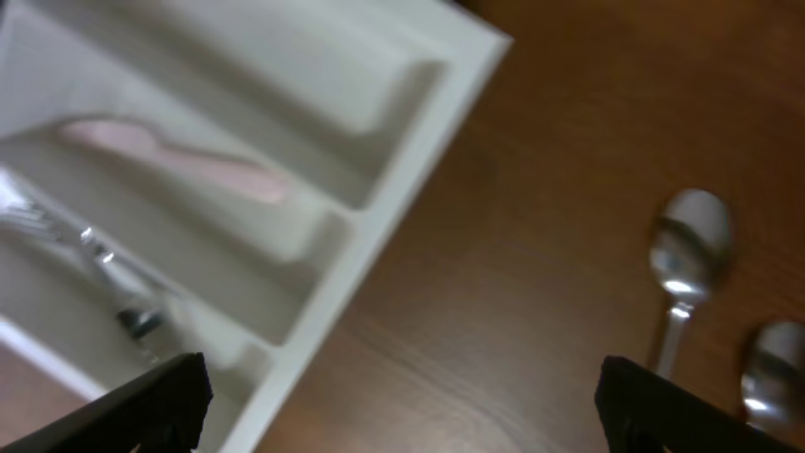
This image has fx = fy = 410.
How far is the white container @ 322,88 from the end effector fingertips?
Answer: approx. 0.219 m
Along the approach direction, how far is the spoon @ 694,237 past the fingertips?
Answer: approx. 0.153 m
How far must the arm move sideways so the gripper is aligned with the spoon @ 694,237?
Answer: 0.181 m right
